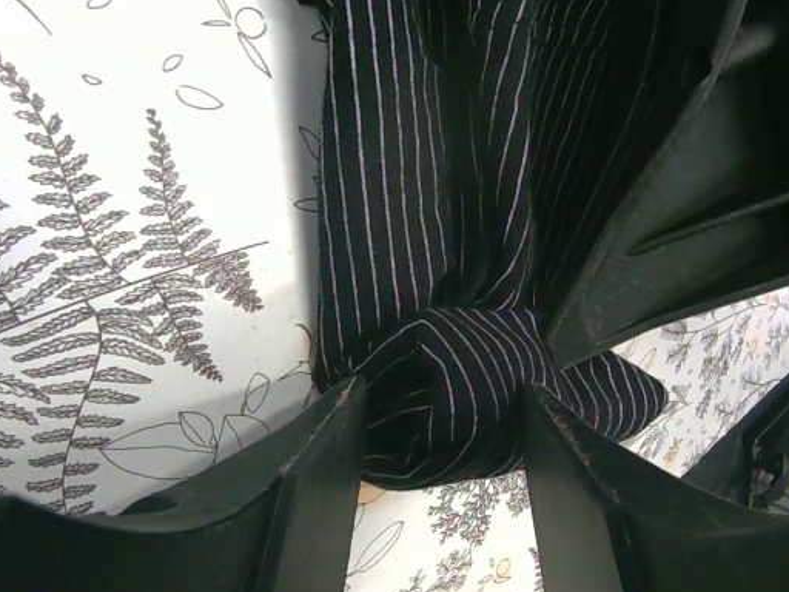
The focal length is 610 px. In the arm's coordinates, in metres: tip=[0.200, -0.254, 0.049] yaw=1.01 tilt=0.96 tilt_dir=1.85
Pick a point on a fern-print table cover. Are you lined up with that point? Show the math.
Fern-print table cover: at (145, 79)
Going straight down, the gripper lands at: (441, 396)
Gap right in the picture ≈ -0.053 m
Gap up in the picture ≈ 0.071 m
Picture right, in the arm's axes = (cos(yaw), sin(yaw)) = (cos(1.01), sin(1.01)) = (0.532, 0.847)
Picture up, in the arm's axes = (-sin(yaw), cos(yaw)) = (-0.847, 0.532)
Move = gap right · picture right + gap up · picture up = -0.053 · (0.532, 0.847) + 0.071 · (-0.847, 0.532) = (-0.088, -0.007) m
Target = tip + move = (0.200, -0.254) + (-0.088, -0.007) = (0.112, -0.261) m
Distance to move = √((-0.088)² + (-0.007)²) = 0.088 m
Lined up (within 0.02 m)? 0.088 ≥ 0.02, so no
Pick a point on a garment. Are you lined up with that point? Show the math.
Garment: at (467, 116)
Going straight down, the gripper lands at: (441, 396)
Gap right in the picture ≈ 0.024 m
Gap up in the picture ≈ 0.068 m
Picture right, in the arm's axes = (cos(yaw), sin(yaw)) = (cos(1.01), sin(1.01)) = (0.532, 0.847)
Picture up, in the arm's axes = (-sin(yaw), cos(yaw)) = (-0.847, 0.532)
Move = gap right · picture right + gap up · picture up = 0.024 · (0.532, 0.847) + 0.068 · (-0.847, 0.532) = (-0.045, 0.057) m
Target = tip + move = (0.200, -0.254) + (-0.045, 0.057) = (0.155, -0.197) m
Distance to move = √((-0.045)² + 0.057²) = 0.073 m
Lined up (within 0.02 m)? 0.073 ≥ 0.02, so no
